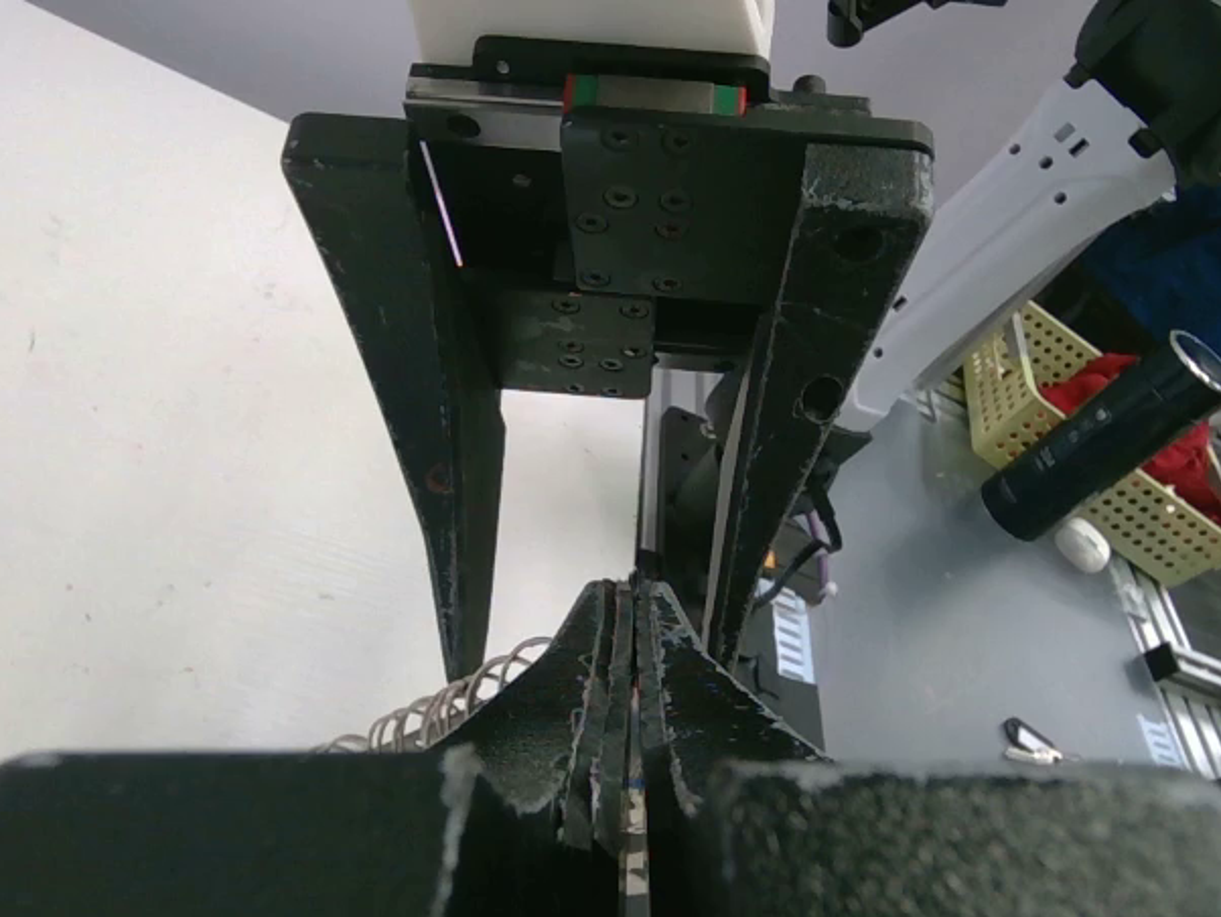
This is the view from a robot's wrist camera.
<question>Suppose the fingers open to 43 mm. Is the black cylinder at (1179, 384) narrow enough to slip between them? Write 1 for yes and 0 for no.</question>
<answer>0</answer>
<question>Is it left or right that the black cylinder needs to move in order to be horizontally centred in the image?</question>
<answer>left</answer>
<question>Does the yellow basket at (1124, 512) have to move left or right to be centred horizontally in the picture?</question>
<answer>left</answer>
